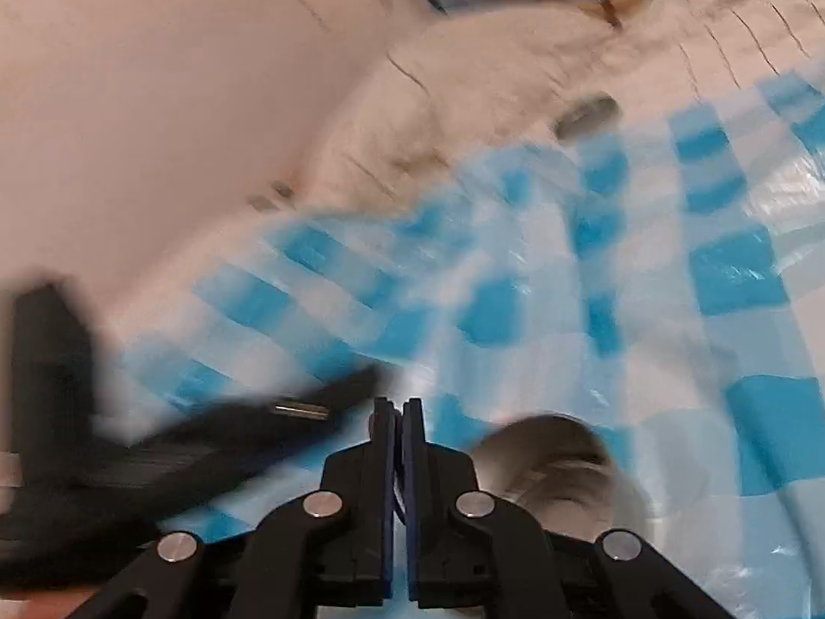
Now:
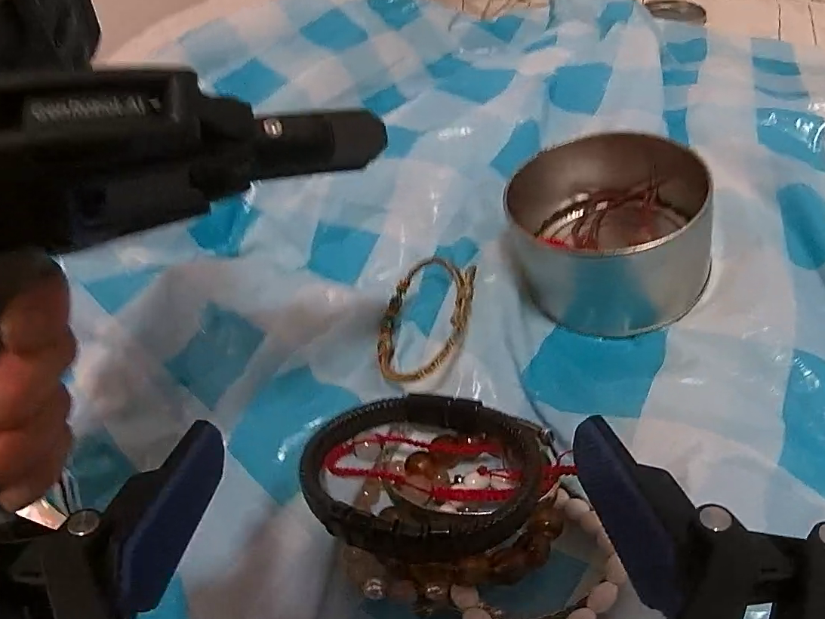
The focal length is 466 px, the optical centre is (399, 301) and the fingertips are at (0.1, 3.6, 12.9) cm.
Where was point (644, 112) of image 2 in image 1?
[563, 335]
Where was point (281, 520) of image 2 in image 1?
out of view
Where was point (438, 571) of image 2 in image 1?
out of view
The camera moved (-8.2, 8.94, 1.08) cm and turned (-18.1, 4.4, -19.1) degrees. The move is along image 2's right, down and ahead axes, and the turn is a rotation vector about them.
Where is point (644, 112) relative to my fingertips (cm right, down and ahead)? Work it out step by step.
Same point in image 1: (563, 335)
Lens distortion: too large to triangulate
Depth by eye ≈ 26.2 cm
Right of the camera ≈ 16.4 cm
Down from the camera ≈ -12.6 cm
From the fingertips = (right, down, depth) - fingertips = (16.4, -12.6, 26.2) - (0.1, 3.6, 12.9) = (16.3, -16.2, 13.3) cm
Between the fingers? no
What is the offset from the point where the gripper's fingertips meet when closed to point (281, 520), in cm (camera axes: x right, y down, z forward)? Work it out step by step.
Same point in image 1: out of view, so can't triangulate
Depth by eye ≈ 14.6 cm
Right of the camera ≈ -4.1 cm
Down from the camera ≈ 7.6 cm
From the fingertips = (right, down, depth) - fingertips = (-4.1, 7.6, 14.6) - (0.1, 3.6, 12.9) = (-4.2, 4.0, 1.7) cm
Between the fingers? no
